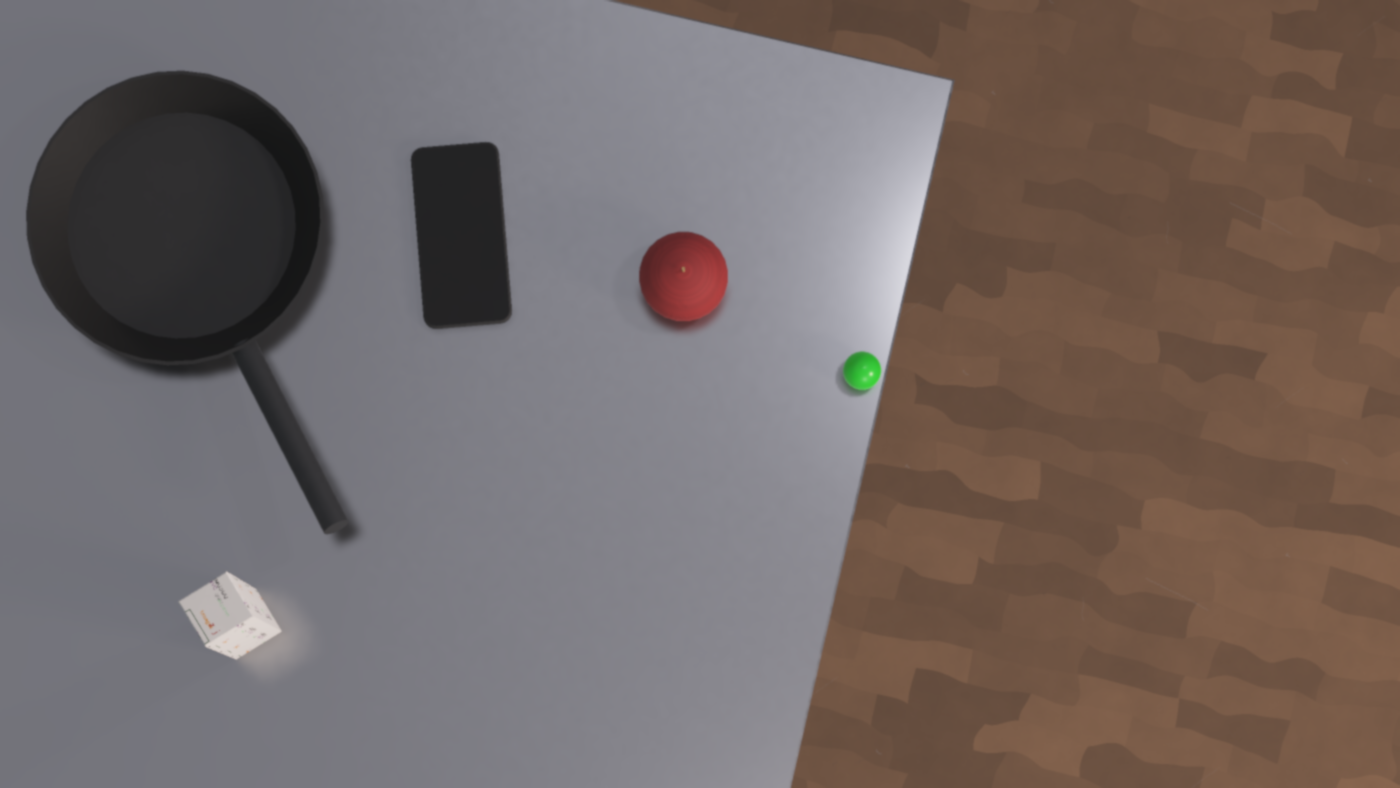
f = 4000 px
**Question:** Give me the depth of the pan seen at (183,234).
**Answer:** The pan seen at (183,234) sits about 10.7 feet away.

**Question:** Give me the depth of the ball seen at (862,370).
**Answer:** The ball seen at (862,370) sits about 10.6 feet away.

**Question:** Give me the depth of the box seen at (229,616).
**Answer:** The box seen at (229,616) sits about 9.9 feet away.

**Question:** Give me the depth of the spot at pixel (1178,752).
**Answer:** The spot at pixel (1178,752) sits about 12.7 feet away.

**Question:** Give me the depth of the spot at pixel (1250,581).
**Answer:** The spot at pixel (1250,581) sits about 12.8 feet away.

